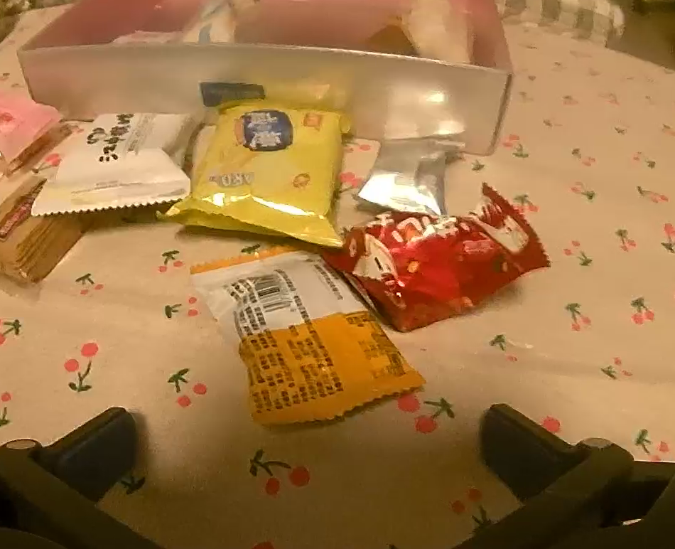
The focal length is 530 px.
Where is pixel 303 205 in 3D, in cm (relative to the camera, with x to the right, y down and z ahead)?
(-1.2, -2.4, 18.7)

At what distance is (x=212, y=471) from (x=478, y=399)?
8.4cm

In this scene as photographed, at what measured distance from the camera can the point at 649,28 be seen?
1272 mm

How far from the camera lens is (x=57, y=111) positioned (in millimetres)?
242

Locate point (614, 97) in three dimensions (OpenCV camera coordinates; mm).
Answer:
(180, -114, 295)

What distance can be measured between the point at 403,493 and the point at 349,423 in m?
0.03

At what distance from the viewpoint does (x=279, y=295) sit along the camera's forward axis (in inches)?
6.55

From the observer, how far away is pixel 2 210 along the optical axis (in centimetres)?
18.8

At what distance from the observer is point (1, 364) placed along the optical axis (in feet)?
0.53

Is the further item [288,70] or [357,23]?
[357,23]

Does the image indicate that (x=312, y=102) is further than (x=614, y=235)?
Yes

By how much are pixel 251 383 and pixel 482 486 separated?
0.242 ft

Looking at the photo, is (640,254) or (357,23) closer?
(640,254)

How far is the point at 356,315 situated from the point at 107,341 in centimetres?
8.5

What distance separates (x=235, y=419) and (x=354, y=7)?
32.2cm

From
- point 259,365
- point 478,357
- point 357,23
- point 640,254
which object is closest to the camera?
point 259,365

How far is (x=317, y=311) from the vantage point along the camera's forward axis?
163 mm

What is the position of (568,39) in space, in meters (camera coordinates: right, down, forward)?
(0.178, -0.179, 0.350)

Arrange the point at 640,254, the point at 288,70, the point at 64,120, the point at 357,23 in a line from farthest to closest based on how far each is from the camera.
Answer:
the point at 357,23
the point at 64,120
the point at 288,70
the point at 640,254

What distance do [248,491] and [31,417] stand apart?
77 mm

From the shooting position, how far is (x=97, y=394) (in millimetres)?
156

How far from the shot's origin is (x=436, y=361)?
16.9 cm

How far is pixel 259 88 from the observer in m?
0.23
